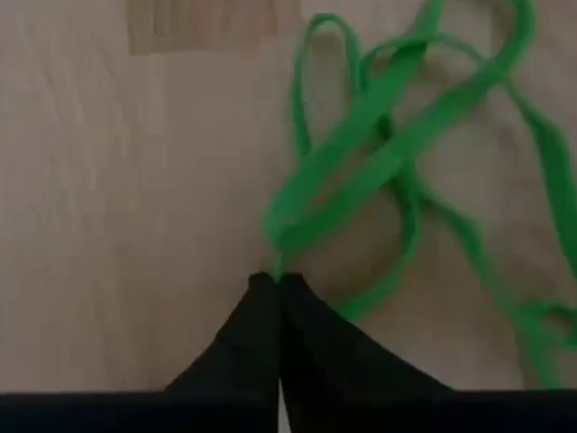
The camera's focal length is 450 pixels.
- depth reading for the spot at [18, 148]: 10.4 centimetres
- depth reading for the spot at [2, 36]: 10.3 centimetres
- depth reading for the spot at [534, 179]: 10.5 centimetres
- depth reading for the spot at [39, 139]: 10.4 centimetres
